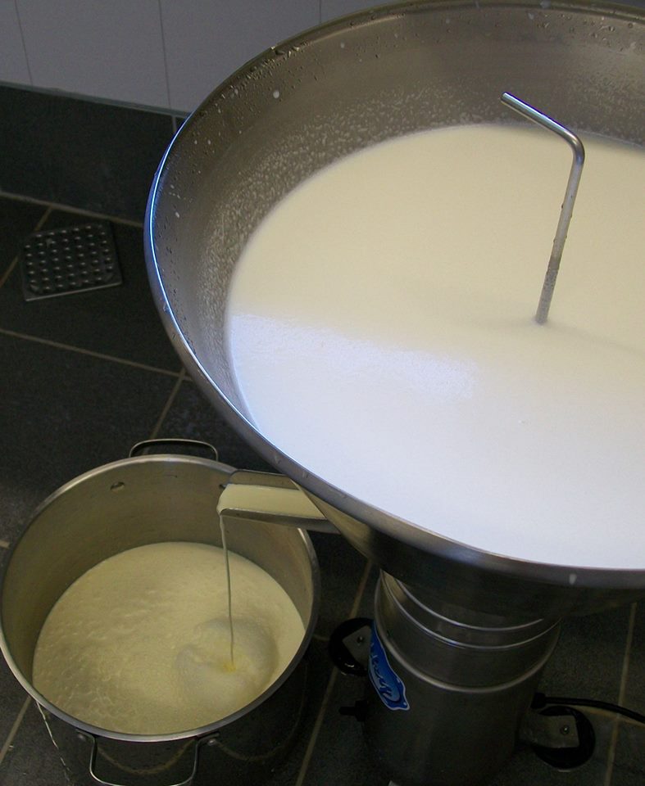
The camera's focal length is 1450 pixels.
What depth would a depth sensor at the camera report for the curved metal rod at (566,202)?
Answer:
1.17 m
What depth would a depth sensor at the camera report for the black drain cover at (70,260)?
Answer:
1.99 m
What depth would a depth sensor at the camera report for the spot at (37,618)?
Answer:
1.58 m
What depth would a depth sensor at the camera report for the spot at (285,335)?
Answer:
1.23 m
What depth would a depth sensor at the camera report for the spot at (266,159)?
Answer:
1.27 m
What depth would a depth sensor at the camera report for the spot at (514,313)?
Answer:
1.24 m
